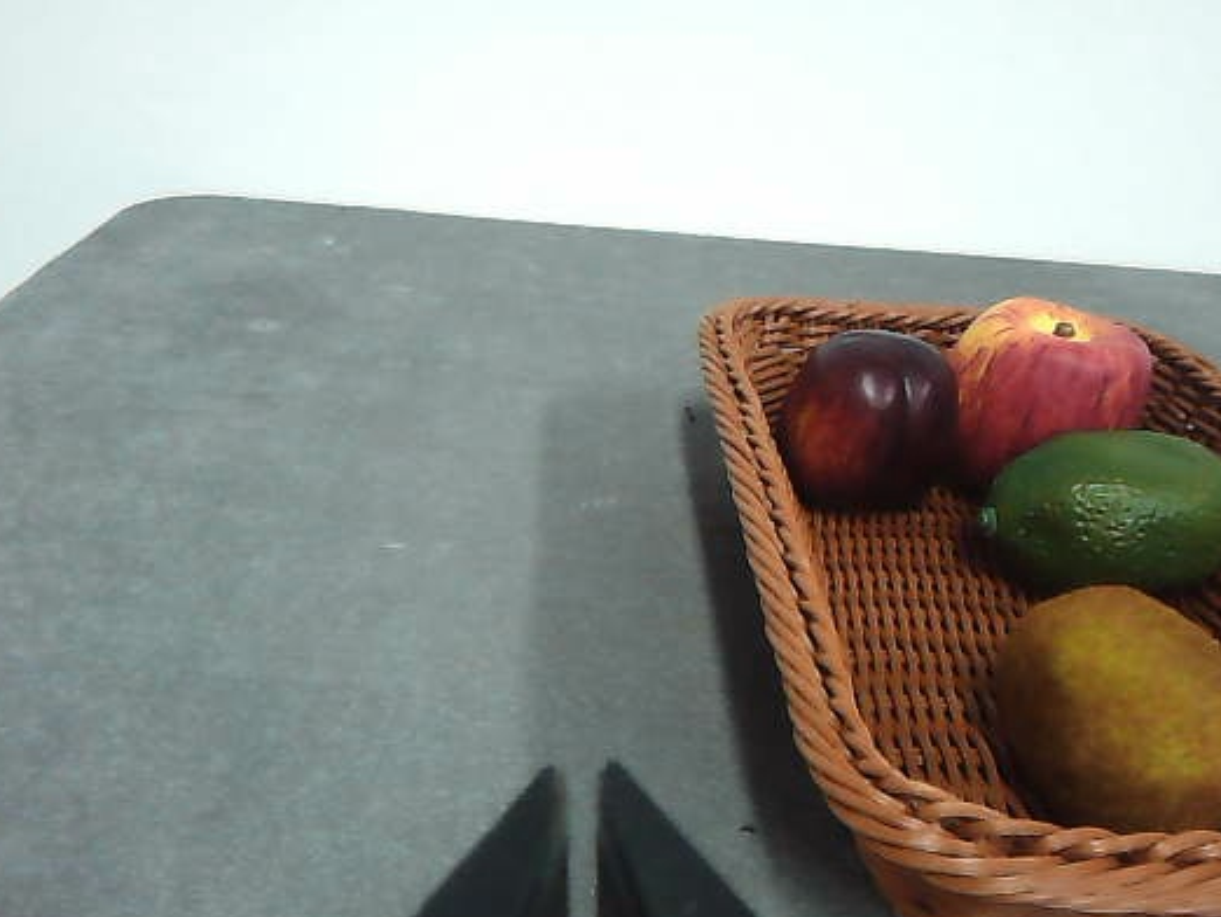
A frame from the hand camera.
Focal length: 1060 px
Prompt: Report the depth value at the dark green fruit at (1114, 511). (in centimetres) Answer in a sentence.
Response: In camera coordinates, the dark green fruit at (1114, 511) has a depth of 32.8cm.

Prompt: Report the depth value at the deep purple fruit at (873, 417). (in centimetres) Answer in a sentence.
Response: In camera coordinates, the deep purple fruit at (873, 417) has a depth of 36.5cm.

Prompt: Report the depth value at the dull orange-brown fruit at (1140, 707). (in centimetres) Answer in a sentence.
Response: In camera coordinates, the dull orange-brown fruit at (1140, 707) has a depth of 24.6cm.

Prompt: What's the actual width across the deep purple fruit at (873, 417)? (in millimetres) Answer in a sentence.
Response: For the deep purple fruit at (873, 417), the width is 61mm.

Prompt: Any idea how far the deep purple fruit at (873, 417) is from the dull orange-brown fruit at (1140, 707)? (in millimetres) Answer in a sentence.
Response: Taking depth into account, the deep purple fruit at (873, 417) and the dull orange-brown fruit at (1140, 707) are 147mm apart.

